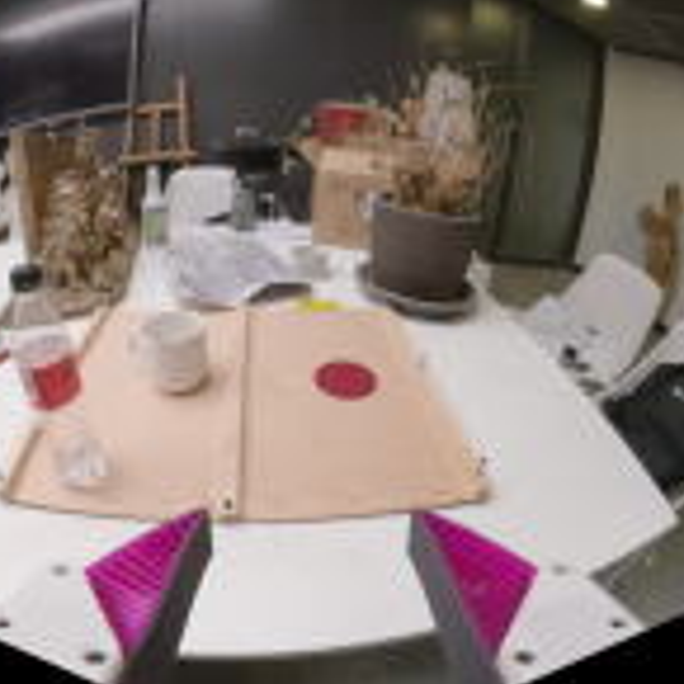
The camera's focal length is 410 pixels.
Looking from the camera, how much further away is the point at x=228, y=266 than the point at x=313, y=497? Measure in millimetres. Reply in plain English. How much farther the point at x=228, y=266 is than the point at x=313, y=497 from the camera: 497 millimeters.
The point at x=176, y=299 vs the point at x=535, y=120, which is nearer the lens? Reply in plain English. Measured from the camera, the closer of the point at x=176, y=299 and the point at x=535, y=120 is the point at x=176, y=299.
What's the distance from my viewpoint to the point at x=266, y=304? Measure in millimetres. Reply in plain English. The camera's distance to the point at x=266, y=304 comes out to 779 millimeters.
